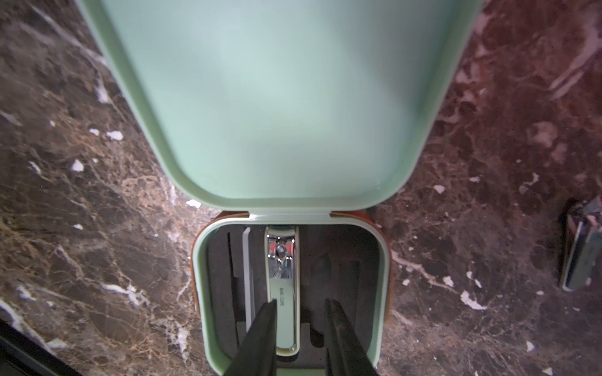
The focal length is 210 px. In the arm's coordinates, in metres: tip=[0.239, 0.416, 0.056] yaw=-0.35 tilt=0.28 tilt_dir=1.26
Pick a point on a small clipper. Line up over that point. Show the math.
Small clipper: at (281, 235)
Spot straight below the gripper: (300, 278)
Error right in the picture ≈ -0.010 m
Error up in the picture ≈ 0.025 m
Picture right, in the arm's axes = (cos(yaw), sin(yaw)) = (cos(-0.35), sin(-0.35)) = (0.939, -0.343)
Picture up, in the arm's axes = (-sin(yaw), cos(yaw)) = (0.343, 0.939)
Move = error right × picture right + error up × picture up = -0.010 × (0.939, -0.343) + 0.025 × (0.343, 0.939) = (-0.001, 0.027) m
Goal = tip + move = (0.239, 0.416) + (-0.001, 0.027) = (0.238, 0.443) m
Length of the move = √((-0.001)² + 0.027²) = 0.027 m
Lined up before the move (within 0.02 m)? 0.027 ≥ 0.02, so no
